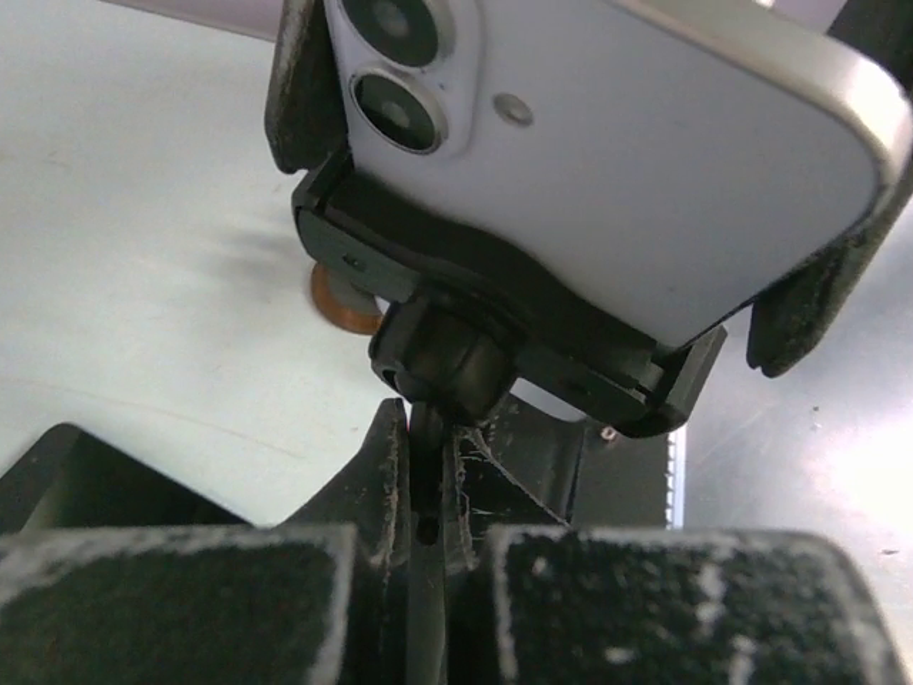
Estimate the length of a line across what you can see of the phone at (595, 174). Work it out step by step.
Actual size ≈ 7.2 cm
Opposite edges: (370, 174), (899, 174)
Apparent size = 899 - 370 = 529 px
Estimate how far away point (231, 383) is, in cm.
40.4
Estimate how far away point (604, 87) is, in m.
0.066
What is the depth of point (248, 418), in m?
0.390
